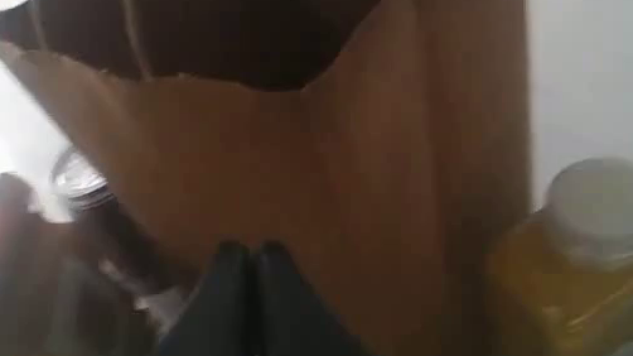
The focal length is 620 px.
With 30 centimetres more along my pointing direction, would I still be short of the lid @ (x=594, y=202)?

No.

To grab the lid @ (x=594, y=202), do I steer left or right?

Should be right.

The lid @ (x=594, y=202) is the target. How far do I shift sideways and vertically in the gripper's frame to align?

Shift 15.0 centimetres right and 4.9 centimetres down.

